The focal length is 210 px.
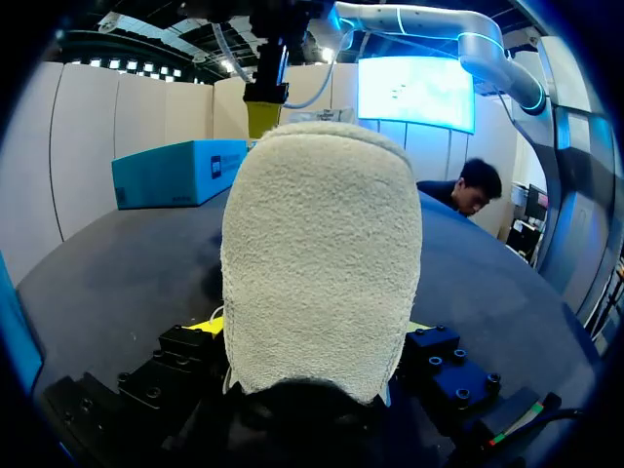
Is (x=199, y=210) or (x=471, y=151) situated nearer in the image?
(x=199, y=210)

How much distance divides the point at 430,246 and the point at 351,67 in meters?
2.288

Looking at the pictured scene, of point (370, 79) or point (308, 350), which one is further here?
point (370, 79)

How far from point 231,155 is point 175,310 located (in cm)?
51.5

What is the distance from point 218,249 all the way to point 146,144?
7.873ft

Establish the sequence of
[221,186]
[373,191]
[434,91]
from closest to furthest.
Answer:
[373,191]
[221,186]
[434,91]

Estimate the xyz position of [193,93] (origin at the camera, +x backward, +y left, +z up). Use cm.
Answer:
(-185.6, 151.9, 189.3)

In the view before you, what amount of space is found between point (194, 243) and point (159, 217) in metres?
0.172

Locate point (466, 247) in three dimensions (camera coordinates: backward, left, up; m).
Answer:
(-0.269, -0.258, -0.014)

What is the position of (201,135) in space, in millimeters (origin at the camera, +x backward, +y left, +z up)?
(-2230, 1461, 1389)

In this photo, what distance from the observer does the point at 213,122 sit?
2311 mm

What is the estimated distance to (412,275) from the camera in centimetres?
5.9

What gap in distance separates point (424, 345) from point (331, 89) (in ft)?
7.793

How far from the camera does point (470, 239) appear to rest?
30.2 cm

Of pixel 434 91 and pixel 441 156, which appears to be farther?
pixel 441 156

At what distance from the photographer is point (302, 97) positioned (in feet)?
6.275

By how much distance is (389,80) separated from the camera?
51.00 inches

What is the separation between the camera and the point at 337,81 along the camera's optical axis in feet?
5.630

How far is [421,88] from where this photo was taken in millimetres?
1148

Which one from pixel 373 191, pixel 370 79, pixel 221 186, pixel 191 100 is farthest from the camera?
pixel 191 100

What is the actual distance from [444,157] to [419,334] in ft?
7.581

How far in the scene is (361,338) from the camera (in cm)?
5.6

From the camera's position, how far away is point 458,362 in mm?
50
